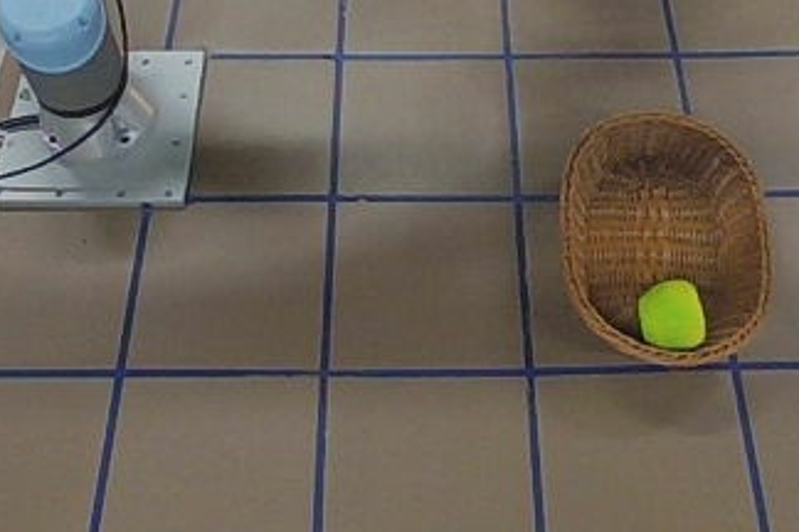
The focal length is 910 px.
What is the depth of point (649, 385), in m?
1.054
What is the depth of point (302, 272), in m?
1.129
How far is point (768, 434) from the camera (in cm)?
102.5
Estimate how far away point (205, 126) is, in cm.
124.0
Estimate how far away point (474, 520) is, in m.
0.978
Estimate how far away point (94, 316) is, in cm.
110.2
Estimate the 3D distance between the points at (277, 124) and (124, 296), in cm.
31.0
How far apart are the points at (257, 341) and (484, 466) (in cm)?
30.6
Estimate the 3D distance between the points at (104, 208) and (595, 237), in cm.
62.8
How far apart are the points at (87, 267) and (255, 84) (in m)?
0.342
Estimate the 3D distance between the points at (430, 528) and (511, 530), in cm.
8.7
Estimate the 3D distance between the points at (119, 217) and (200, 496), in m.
0.383
